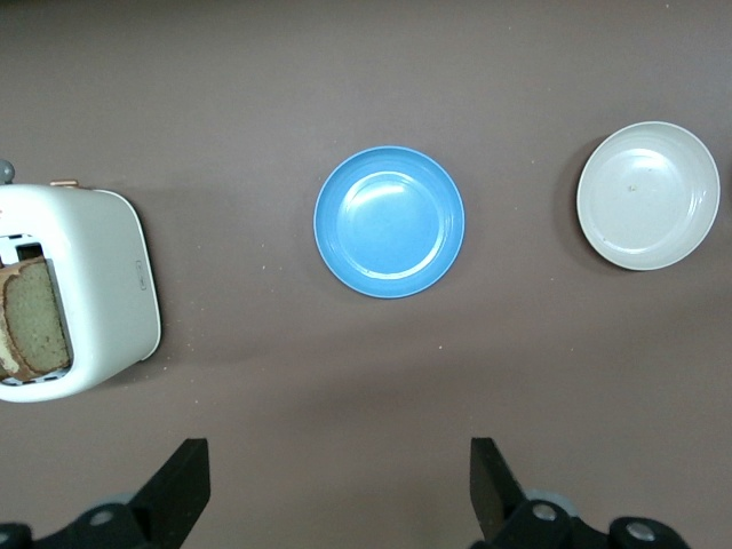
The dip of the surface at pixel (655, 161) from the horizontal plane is 2°.
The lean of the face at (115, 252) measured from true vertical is 0°.
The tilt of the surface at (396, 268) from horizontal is 4°.
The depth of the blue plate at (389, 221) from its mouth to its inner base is 1.3 cm.
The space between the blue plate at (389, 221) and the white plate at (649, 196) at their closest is 15.7 cm.
